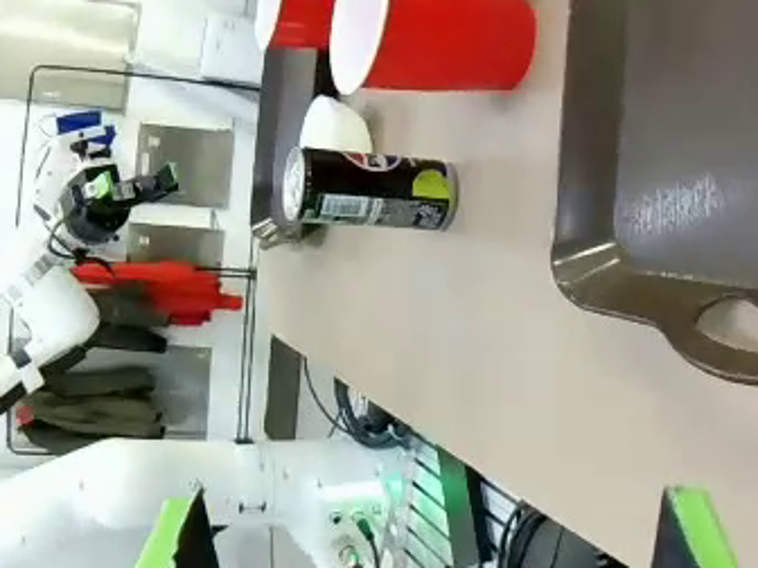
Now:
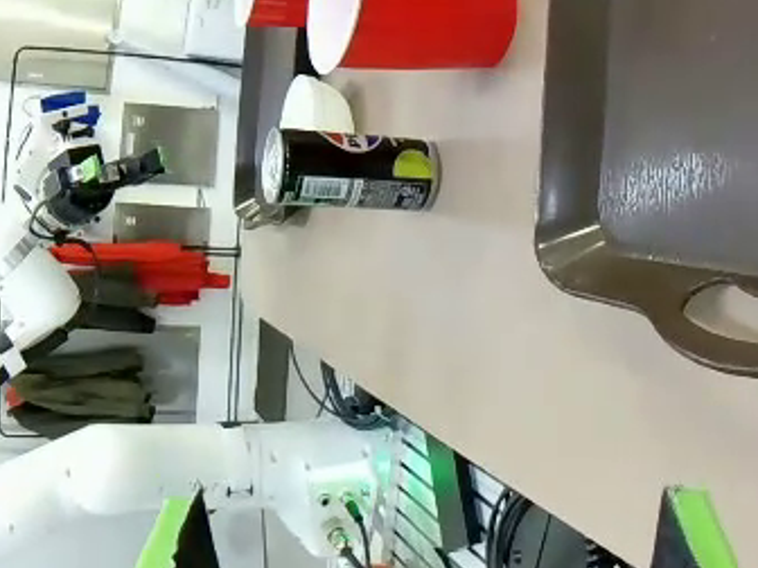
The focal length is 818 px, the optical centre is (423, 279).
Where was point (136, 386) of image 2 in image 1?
[147, 406]
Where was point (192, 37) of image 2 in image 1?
[208, 59]
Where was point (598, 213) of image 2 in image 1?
[614, 231]
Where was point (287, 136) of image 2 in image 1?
[309, 154]
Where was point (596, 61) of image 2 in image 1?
[613, 84]
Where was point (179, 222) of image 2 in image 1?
[192, 243]
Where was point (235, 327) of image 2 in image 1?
[246, 349]
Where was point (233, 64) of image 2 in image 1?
[249, 86]
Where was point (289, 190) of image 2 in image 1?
[310, 207]
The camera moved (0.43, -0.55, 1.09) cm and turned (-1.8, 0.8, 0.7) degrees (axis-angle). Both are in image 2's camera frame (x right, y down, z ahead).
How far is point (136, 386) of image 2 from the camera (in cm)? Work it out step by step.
In image 1: (147, 406)
Lens distortion: too large to triangulate
Estimated depth ≈ 420.1 cm
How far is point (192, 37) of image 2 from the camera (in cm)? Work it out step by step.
In image 1: (208, 59)
Lens distortion: too large to triangulate
Estimated depth ≈ 420.1 cm
